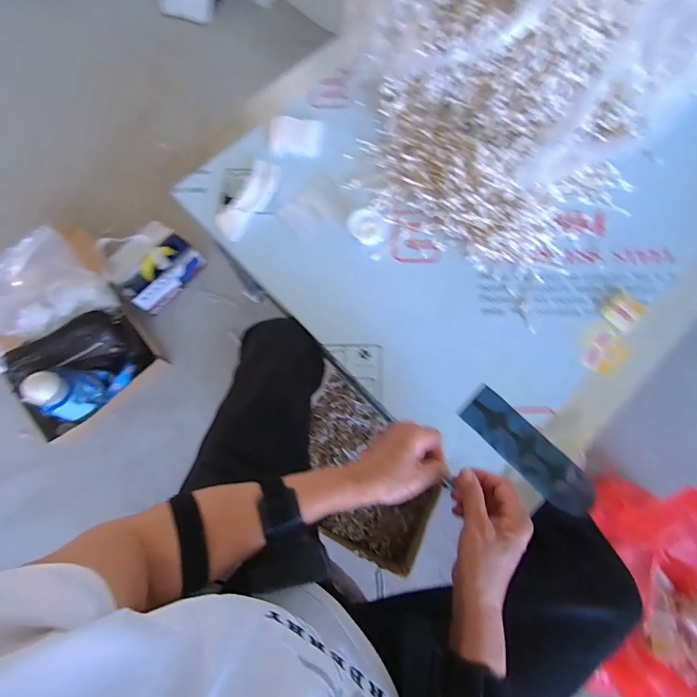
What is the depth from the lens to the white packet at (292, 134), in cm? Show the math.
Opposite edges: (268, 136), (323, 136)
Physical size across the view ≈ 9.4 cm
Size in pixels = 323 − 268 = 55 px
Focal length ≈ 390 px
Distance from the camera = focal length × physical size / size in pixels = 390 × 9.4 / 55 = 66.7 cm
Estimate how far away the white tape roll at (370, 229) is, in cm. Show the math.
Opposite edges: (346, 227), (388, 227)
Physical size across the view ≈ 6.5 cm
Size in pixels = 388 − 346 = 42 px
Distance from the camera = focal length × physical size / size in pixels = 390 × 6.5 / 42 = 60.4 cm
